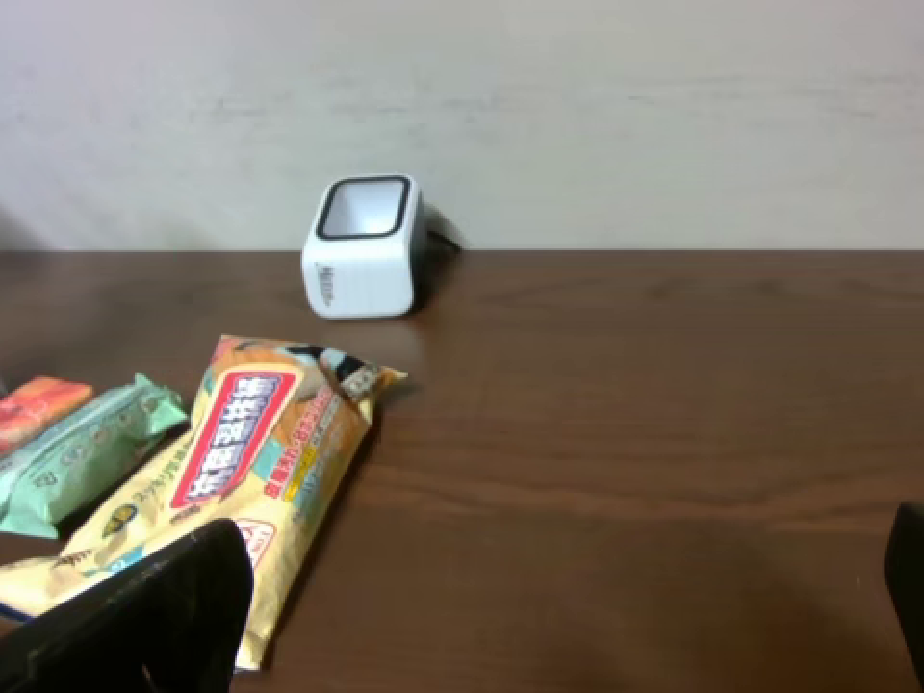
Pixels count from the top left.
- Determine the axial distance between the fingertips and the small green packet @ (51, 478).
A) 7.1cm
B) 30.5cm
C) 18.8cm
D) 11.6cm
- C) 18.8cm
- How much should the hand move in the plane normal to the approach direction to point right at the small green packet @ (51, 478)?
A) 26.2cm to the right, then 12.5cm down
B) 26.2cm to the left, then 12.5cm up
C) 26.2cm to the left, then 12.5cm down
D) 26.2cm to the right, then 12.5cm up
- C) 26.2cm to the left, then 12.5cm down
